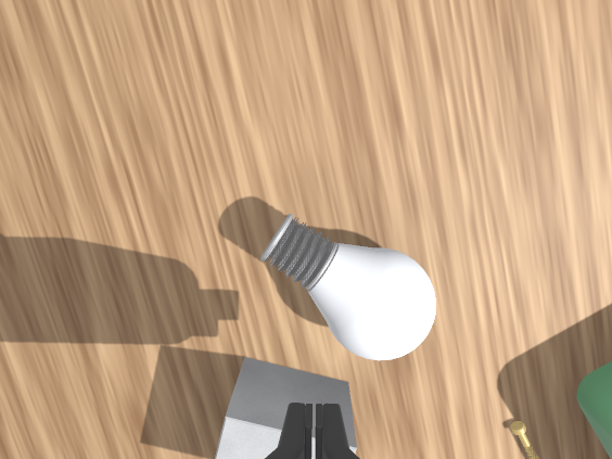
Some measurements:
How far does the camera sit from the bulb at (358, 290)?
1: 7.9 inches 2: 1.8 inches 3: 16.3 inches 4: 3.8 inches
1

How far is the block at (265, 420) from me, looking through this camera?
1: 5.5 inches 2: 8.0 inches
2

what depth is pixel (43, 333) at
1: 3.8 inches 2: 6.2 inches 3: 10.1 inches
3

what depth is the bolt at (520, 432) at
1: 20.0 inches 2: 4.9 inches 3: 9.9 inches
3

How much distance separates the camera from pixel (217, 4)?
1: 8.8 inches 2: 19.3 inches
1

